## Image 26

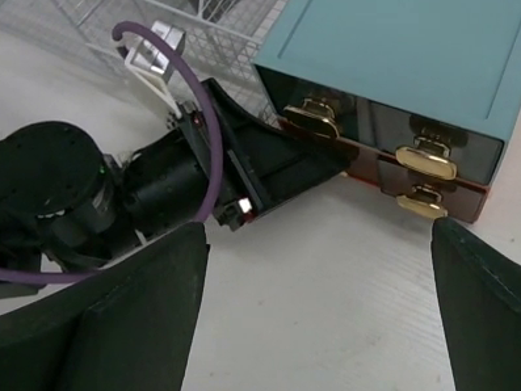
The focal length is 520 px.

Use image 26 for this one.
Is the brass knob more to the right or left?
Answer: right
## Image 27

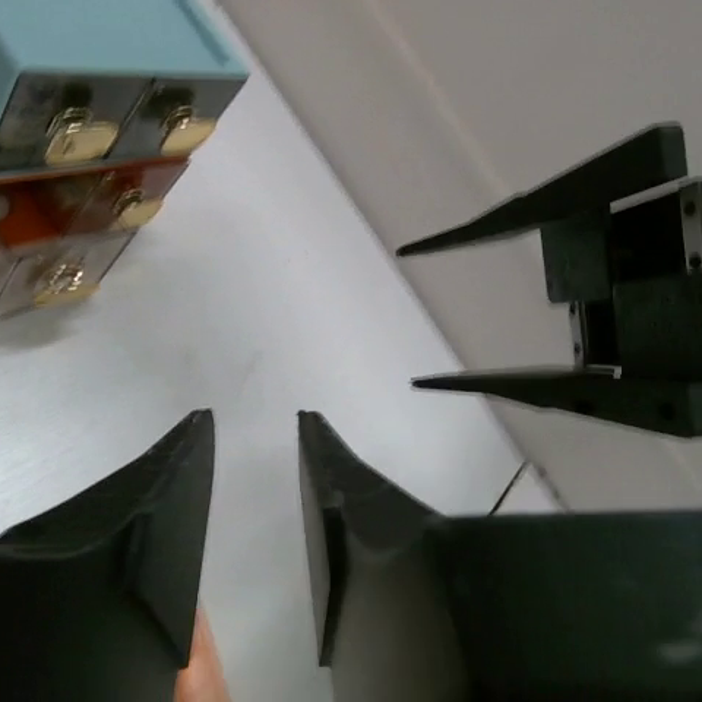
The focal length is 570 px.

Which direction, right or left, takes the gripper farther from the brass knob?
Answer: right
